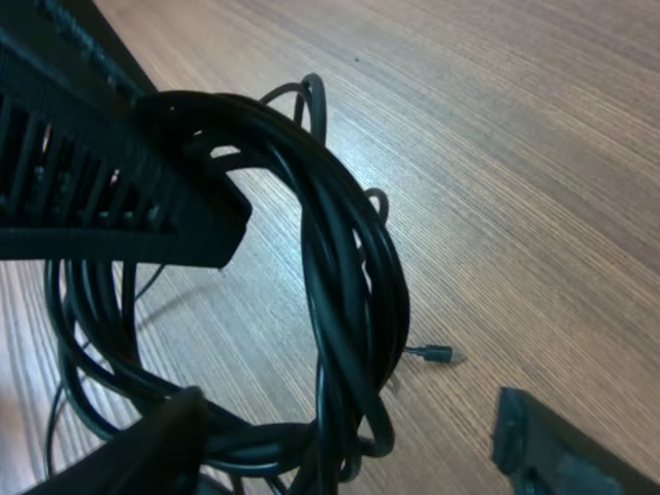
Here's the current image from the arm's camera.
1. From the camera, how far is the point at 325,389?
Approximately 104 millimetres.
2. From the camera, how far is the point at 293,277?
Approximately 329 millimetres.
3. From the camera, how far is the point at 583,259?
Approximately 274 millimetres.
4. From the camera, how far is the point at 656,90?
Approximately 312 millimetres.
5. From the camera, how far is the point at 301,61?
Approximately 436 millimetres.
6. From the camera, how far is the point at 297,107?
Approximately 402 millimetres.
